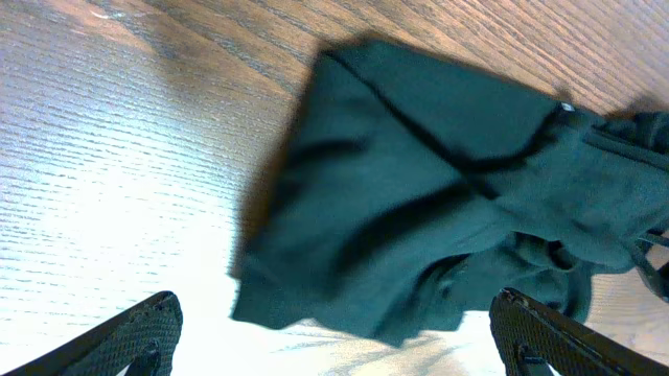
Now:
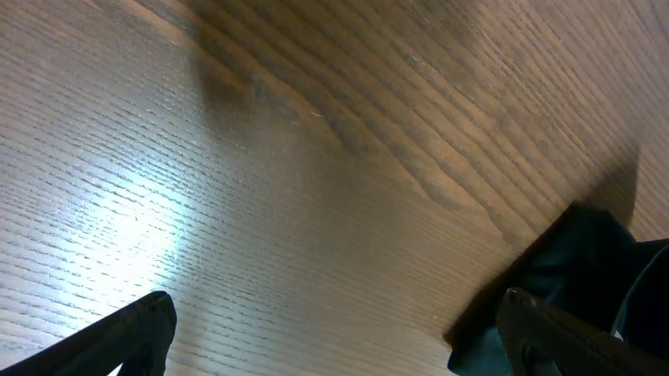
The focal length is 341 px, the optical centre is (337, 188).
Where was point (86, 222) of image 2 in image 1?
out of view
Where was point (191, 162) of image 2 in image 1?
out of view
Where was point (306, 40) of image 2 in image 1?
out of view
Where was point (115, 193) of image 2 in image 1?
out of view
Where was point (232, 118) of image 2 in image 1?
out of view
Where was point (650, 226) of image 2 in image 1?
[586, 90]
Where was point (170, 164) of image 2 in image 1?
out of view
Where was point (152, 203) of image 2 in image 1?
out of view
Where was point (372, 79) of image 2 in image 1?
out of view
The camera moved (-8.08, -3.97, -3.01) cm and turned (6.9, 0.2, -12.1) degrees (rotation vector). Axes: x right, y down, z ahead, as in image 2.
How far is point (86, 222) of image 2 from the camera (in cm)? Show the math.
In image 1: out of view, so can't triangulate
Depth: about 17.8 cm
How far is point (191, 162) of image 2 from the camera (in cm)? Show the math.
In image 1: out of view, so can't triangulate
Depth: about 18.5 cm
